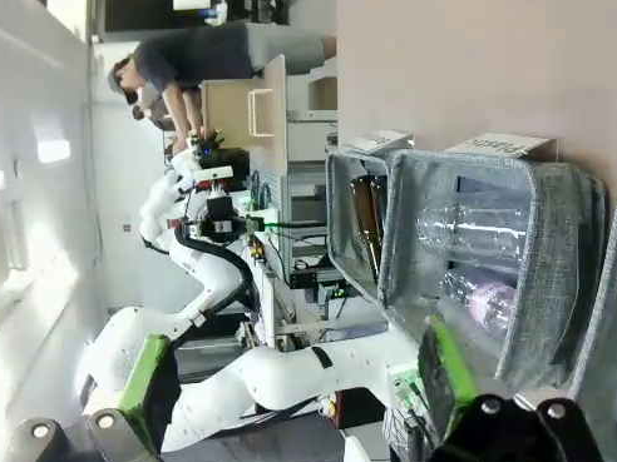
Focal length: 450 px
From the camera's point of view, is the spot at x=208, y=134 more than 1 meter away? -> Yep.
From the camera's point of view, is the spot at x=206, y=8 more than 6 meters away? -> Nope.
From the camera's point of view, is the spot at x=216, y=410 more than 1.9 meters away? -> Nope.
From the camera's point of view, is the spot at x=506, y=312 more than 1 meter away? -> Nope.
